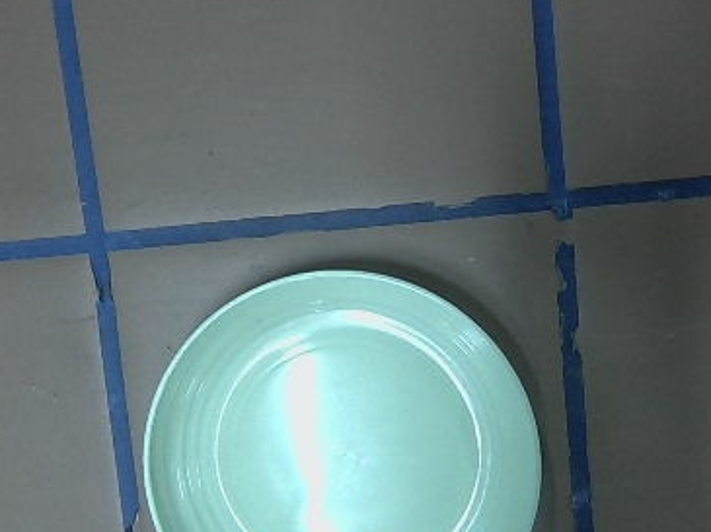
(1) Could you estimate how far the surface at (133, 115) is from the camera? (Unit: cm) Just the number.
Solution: 47.6
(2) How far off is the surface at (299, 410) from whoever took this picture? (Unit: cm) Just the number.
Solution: 47.7
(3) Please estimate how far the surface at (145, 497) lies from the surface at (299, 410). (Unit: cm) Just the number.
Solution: 10.0
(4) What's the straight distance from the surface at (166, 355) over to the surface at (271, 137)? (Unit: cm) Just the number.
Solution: 12.9
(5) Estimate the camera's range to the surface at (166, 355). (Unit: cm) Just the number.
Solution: 48.5
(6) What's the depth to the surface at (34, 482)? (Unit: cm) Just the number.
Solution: 49.9
